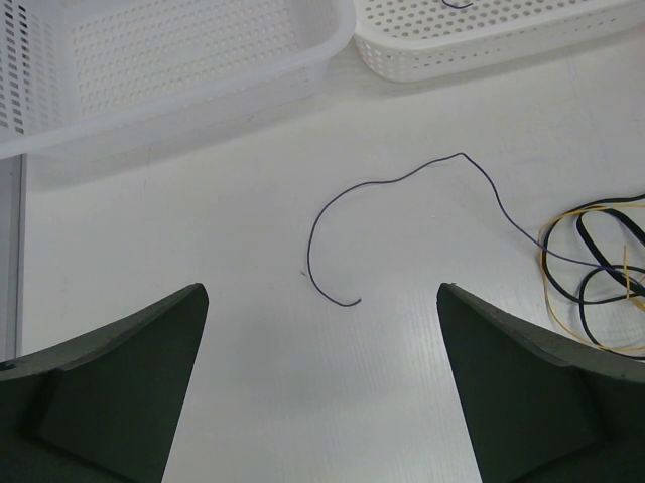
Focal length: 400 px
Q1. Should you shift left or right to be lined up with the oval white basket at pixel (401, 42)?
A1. That's right.

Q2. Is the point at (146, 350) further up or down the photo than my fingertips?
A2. The point at (146, 350) is further down in the photo.

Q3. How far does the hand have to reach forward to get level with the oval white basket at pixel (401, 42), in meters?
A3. Looks like 0.255 meters.

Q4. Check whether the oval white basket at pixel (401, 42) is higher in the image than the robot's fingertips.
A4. Yes.

